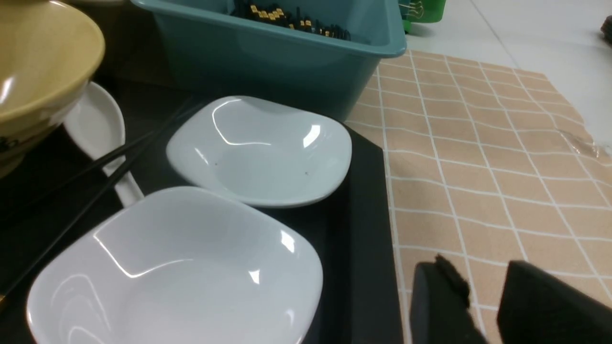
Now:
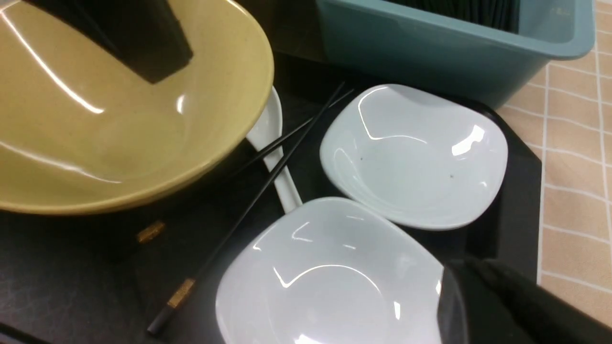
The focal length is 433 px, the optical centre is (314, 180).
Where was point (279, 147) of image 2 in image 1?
[121, 156]
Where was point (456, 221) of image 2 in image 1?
[308, 199]
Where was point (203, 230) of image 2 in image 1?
[24, 244]
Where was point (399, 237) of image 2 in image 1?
[256, 215]
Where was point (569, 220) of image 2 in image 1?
[416, 202]
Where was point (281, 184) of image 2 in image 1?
[123, 188]
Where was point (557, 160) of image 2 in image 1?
[399, 158]
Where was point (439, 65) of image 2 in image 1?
[283, 77]
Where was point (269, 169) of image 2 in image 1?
[108, 175]
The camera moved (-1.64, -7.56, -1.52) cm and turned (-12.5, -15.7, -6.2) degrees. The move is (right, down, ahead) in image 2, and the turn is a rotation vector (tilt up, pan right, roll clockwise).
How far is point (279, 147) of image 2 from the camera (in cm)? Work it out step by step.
Match in image 1: (121, 156)
Lens distortion: small
With the camera's turn undone = (121, 156) rotated by (12.5, 15.7, 6.2) degrees = (255, 50)
Shift in y = 50 - 147 = -97 px
Pixels from centre = 50 - 180 = -130 px
Depth = (focal length × move down - pixels from centre × move ahead) / shift = (433 × (-7.56) - (-130) × (-1.52)) / (-97) = (-3273.48 - 197.6) / (-97) = -3471.08 / (-97) = 35.8 cm
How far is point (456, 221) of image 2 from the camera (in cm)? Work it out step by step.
Match in image 1: (308, 199)
Lens distortion: small
With the camera's turn undone = (308, 199) rotated by (12.5, 15.7, 6.2) degrees = (434, 108)
Shift in y = 108 - 221 = -113 px
Pixels from centre = 108 - 180 = -72 px
Depth = (focal length × move down - pixels from centre × move ahead) / shift = (433 × (-7.56) - (-72) × (-1.52)) / (-113) = (-3273.48 - 109.44) / (-113) = -3382.92 / (-113) = 29.9 cm
